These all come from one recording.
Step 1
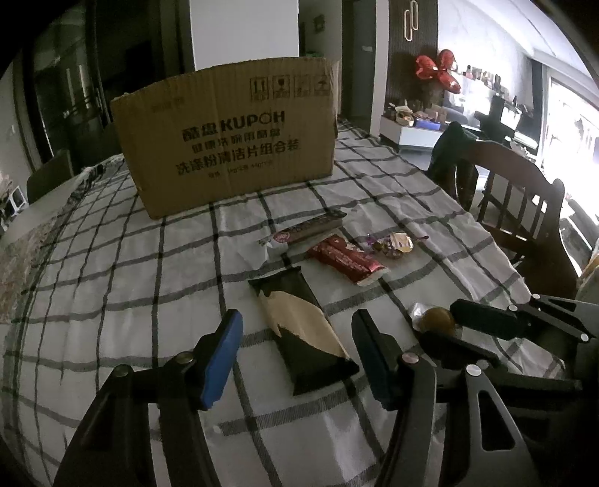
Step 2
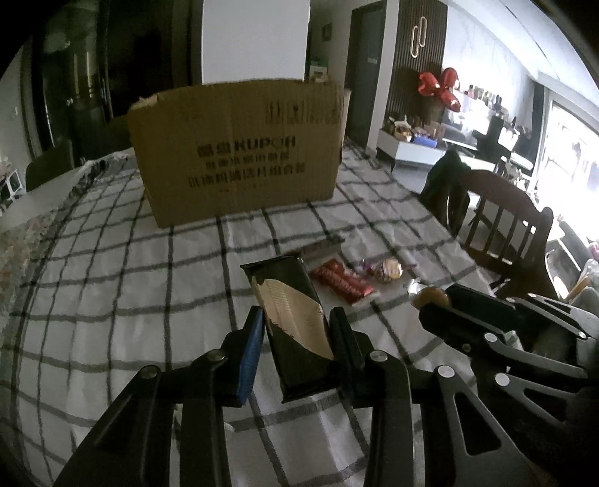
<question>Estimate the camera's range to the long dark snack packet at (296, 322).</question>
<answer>11.5cm</answer>
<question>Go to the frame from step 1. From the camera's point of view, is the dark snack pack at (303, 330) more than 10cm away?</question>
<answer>Yep</answer>
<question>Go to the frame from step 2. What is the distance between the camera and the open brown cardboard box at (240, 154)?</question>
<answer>21.5cm</answer>
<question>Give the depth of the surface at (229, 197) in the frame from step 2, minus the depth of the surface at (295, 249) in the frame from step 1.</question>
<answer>5.9cm</answer>
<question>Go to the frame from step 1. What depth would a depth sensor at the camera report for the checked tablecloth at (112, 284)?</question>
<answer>16.8cm</answer>
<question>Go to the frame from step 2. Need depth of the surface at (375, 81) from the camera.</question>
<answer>203.3cm</answer>
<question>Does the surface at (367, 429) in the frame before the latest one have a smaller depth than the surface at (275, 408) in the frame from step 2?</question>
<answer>Yep</answer>
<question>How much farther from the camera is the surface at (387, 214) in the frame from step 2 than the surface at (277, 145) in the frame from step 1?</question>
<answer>6.5cm</answer>
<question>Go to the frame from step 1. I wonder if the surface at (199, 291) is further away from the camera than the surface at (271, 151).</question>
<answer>Nope</answer>
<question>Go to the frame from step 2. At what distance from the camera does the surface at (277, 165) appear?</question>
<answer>23.9cm</answer>
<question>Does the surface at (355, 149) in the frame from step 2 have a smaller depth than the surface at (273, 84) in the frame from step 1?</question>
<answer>Nope</answer>
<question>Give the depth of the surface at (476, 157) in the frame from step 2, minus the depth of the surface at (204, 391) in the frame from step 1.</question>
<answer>206.9cm</answer>
